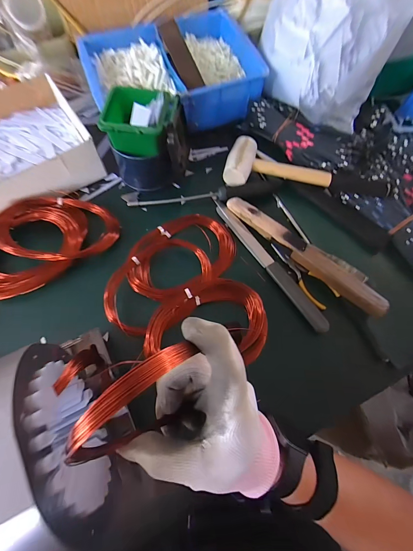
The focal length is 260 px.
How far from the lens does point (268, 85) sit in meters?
0.486

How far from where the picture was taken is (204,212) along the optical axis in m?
0.440

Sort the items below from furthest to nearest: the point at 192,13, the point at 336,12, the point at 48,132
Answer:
the point at 192,13
the point at 48,132
the point at 336,12

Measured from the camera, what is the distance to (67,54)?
509mm

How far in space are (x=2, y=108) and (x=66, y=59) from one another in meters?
0.170

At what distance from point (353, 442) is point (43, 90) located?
3.313 ft

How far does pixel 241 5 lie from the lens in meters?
0.517

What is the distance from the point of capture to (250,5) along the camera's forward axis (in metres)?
0.517

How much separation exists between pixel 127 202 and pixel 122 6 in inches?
14.45

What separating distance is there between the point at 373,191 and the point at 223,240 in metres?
0.256

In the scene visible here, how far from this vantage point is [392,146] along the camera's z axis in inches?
18.64

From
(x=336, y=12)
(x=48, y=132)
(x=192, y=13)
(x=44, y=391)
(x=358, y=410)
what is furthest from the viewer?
(x=358, y=410)

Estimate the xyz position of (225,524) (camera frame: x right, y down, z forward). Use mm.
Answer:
(29, 371, 389)

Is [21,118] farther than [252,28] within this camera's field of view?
No

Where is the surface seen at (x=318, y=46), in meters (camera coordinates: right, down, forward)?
(0.167, -0.340, 0.388)

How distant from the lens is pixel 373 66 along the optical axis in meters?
0.390

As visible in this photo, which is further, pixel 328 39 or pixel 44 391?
pixel 328 39

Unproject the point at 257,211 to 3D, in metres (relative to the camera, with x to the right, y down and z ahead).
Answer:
(0.081, -0.102, 0.416)

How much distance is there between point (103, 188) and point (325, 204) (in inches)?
15.31

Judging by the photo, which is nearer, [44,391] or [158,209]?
[44,391]

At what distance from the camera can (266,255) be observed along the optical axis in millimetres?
406

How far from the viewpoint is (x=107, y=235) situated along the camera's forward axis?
402 millimetres

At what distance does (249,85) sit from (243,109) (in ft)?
0.143
